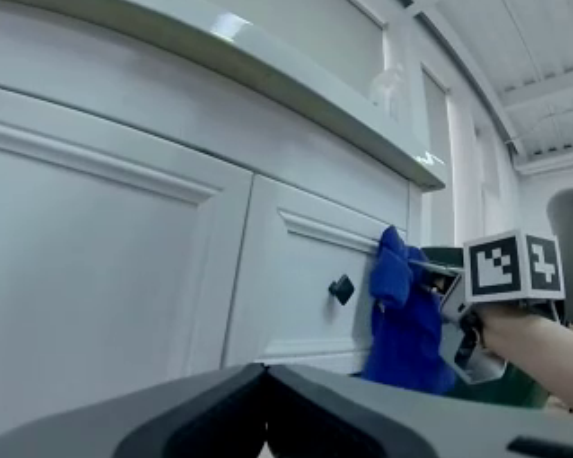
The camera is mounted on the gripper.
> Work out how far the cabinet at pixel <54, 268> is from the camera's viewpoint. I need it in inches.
about 6.7 in
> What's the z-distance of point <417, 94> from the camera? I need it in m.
about 1.639 m
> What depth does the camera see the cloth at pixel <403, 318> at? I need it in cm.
about 35.3 cm
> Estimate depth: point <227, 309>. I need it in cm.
about 24.8 cm
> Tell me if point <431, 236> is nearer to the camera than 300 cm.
yes
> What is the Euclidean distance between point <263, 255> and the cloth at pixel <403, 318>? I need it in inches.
about 8.8 in
